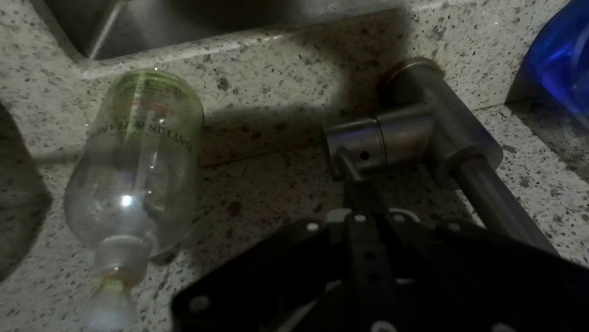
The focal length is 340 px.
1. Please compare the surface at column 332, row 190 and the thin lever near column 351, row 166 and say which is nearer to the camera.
the thin lever near column 351, row 166
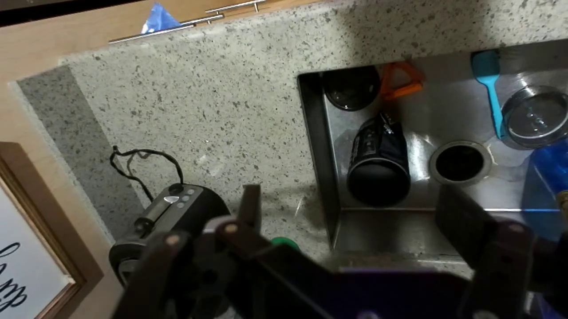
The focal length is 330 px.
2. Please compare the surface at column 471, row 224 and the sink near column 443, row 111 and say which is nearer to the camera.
the surface at column 471, row 224
